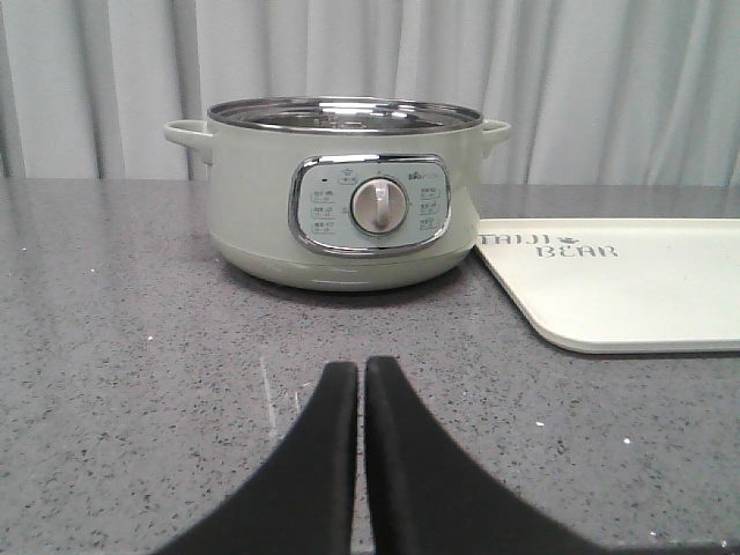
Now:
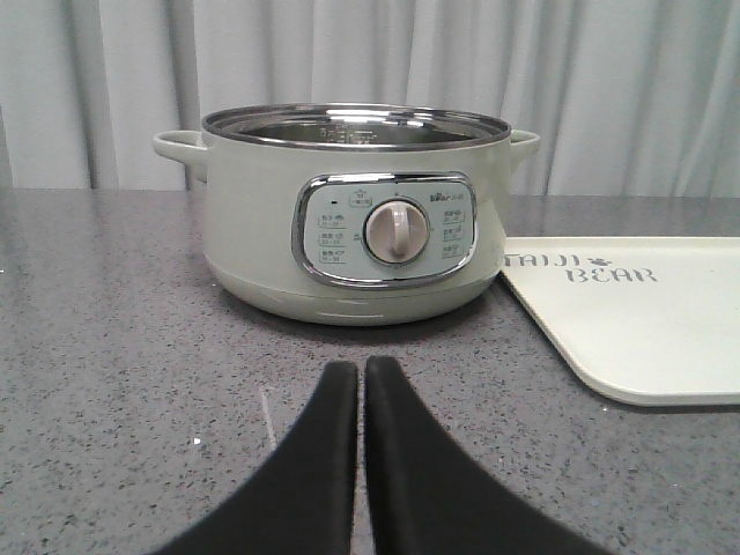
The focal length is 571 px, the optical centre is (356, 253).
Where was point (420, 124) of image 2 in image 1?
[403, 115]
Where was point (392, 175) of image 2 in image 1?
[375, 156]
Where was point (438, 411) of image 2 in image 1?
[414, 357]
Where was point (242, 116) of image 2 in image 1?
[243, 107]
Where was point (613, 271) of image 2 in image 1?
[579, 247]
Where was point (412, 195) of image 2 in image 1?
[392, 174]
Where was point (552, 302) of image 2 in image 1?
[520, 273]
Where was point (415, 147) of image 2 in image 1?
[395, 132]
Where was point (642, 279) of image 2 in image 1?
[604, 254]
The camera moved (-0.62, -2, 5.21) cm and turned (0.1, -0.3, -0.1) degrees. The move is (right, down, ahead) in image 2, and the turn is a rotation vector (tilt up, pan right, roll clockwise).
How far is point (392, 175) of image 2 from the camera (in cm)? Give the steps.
Match in image 1: (375, 156)
Lens distortion: small
Without the rotation = (375, 156) rotated by (-0.1, 0.3, 0.1) degrees = (378, 157)
Disparity in y = 157 - 175 = -18 px
Pixels from centre = 157 - 253 = -96 px
Depth = (focal length * move down - pixels from centre * move ahead) / disparity = (571 * (-2) - (-96) * 5.21) / (-18) = (-1142 - (-500.16)) / (-18) = -641.84 / (-18) = 35.7 cm
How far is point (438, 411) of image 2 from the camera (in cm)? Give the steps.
Match in image 1: (414, 357)
Lens distortion: small
Without the rotation = (414, 357) rotated by (-0.1, 0.3, 0.1) degrees = (417, 358)
Disparity in y = 358 - 411 = -53 px
Pixels from centre = 358 - 253 = 105 px
Depth = (focal length * move down - pixels from centre * move ahead) / disparity = (571 * (-2) - 105 * 5.21) / (-53) = (-1142 - 547.05) / (-53) = -1689.05 / (-53) = 31.9 cm
